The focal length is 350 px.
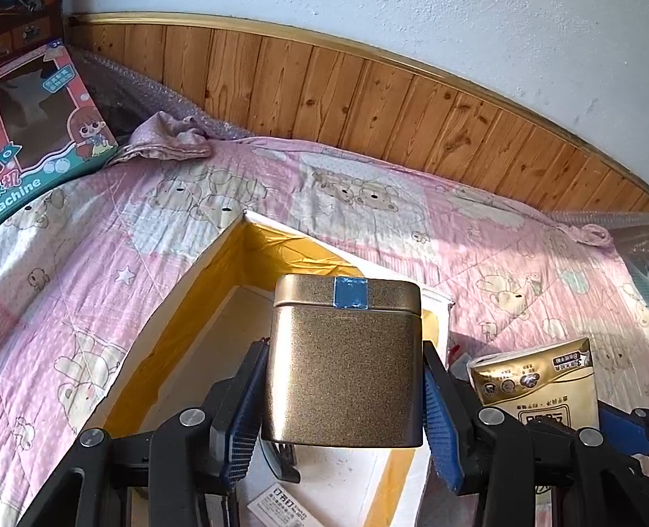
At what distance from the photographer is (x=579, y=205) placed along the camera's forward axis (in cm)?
71.4

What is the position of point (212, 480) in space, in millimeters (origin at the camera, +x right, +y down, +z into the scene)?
(-26, 48, 65)

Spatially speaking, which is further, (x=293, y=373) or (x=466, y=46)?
(x=466, y=46)

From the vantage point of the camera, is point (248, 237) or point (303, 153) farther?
point (303, 153)

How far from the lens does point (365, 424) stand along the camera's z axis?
91 mm

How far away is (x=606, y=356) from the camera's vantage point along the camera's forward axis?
48.6 cm

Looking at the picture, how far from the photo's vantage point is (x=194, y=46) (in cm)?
51.3

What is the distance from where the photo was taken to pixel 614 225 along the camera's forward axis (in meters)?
0.720

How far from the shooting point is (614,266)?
68.1 centimetres

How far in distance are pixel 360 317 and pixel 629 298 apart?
2.966 feet

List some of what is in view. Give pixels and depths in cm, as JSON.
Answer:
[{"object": "pink bed quilt", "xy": [55, 305], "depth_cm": 33.0}, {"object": "open cardboard box", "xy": [204, 282], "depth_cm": 31.3}, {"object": "gold tin", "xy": [345, 368], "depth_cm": 9.6}]

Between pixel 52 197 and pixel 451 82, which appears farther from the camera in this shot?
pixel 451 82

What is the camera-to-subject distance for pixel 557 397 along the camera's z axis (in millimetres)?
108

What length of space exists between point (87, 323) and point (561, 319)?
0.721m

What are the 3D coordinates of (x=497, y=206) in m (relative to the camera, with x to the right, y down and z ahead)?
(0.384, -0.126, 0.711)

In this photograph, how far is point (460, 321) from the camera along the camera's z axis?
0.467m

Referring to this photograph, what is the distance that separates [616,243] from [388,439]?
1.069 metres

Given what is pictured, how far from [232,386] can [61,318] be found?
0.365m
